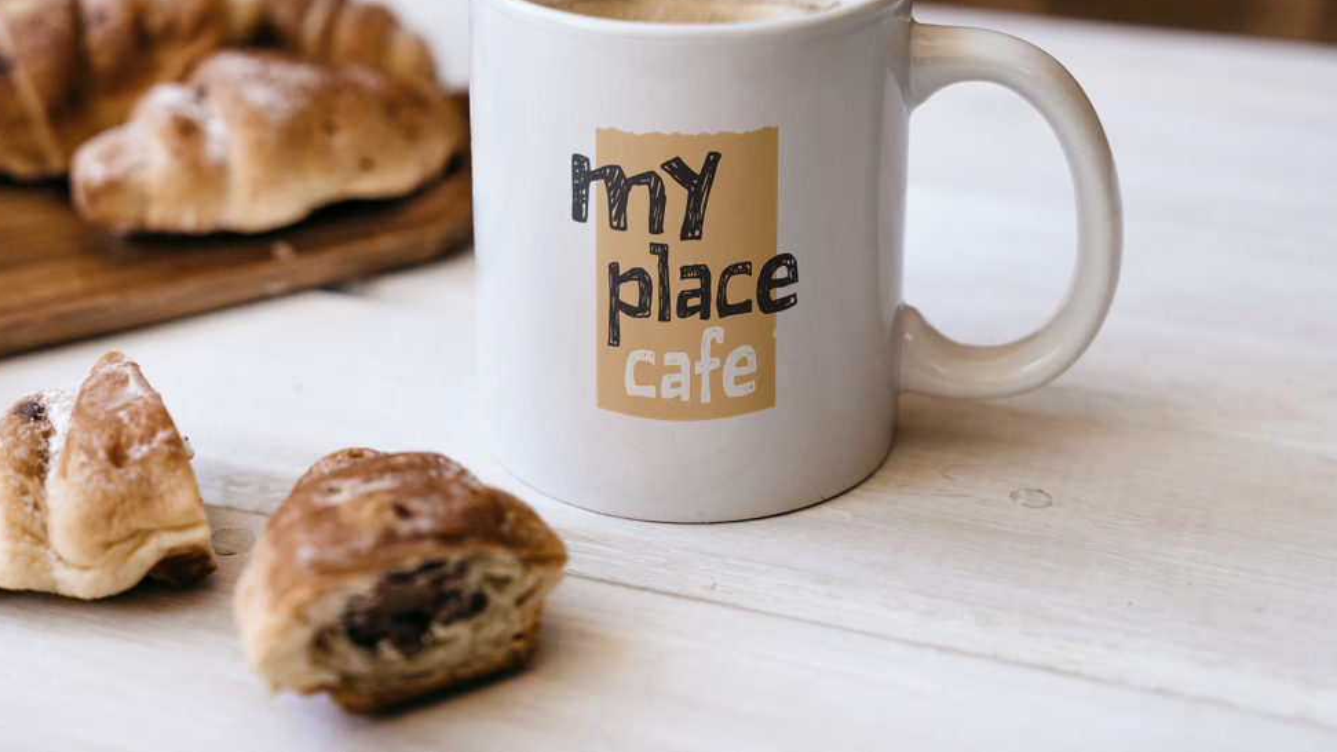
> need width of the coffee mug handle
Looks like 4.3 centimeters.
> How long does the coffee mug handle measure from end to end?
About 6.5 centimeters.
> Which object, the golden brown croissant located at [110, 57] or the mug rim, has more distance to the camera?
The golden brown croissant is farther.
